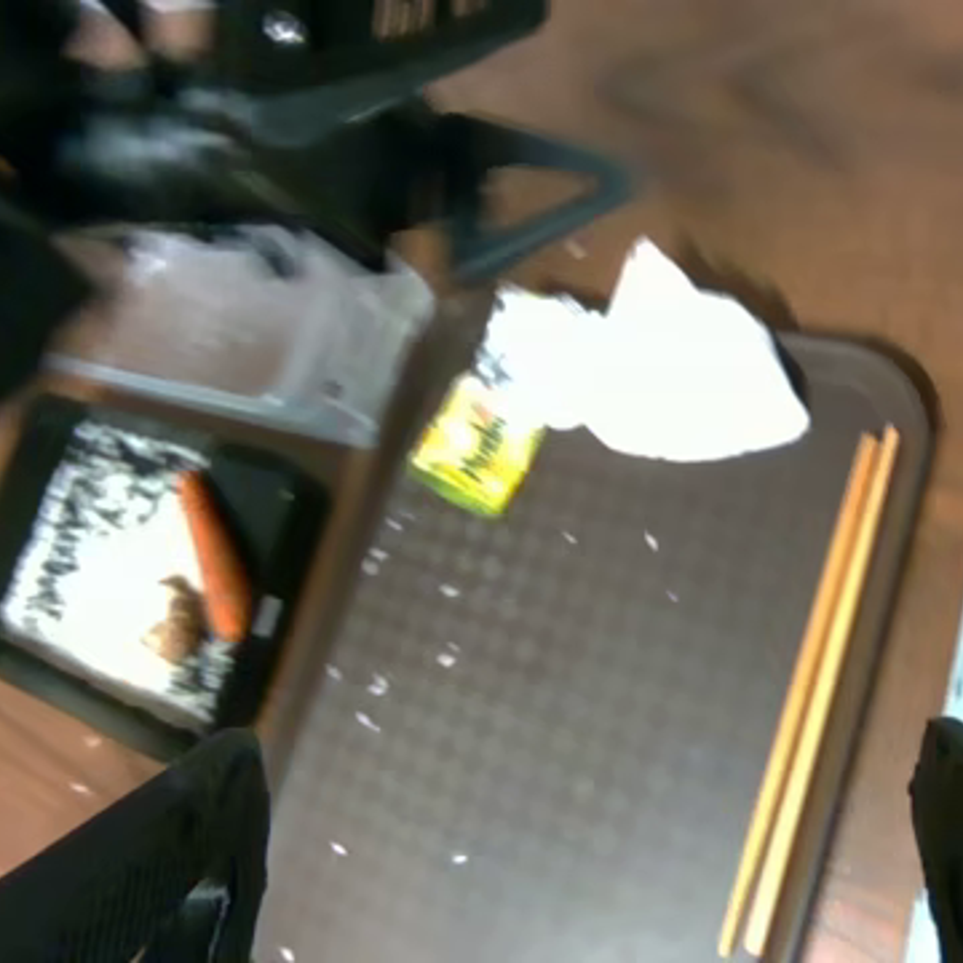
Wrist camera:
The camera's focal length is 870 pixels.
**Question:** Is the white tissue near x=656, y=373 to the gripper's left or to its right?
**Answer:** right

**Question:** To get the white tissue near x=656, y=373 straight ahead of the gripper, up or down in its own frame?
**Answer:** down

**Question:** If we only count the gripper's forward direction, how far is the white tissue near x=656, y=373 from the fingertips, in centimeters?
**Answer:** about 34.9 centimeters

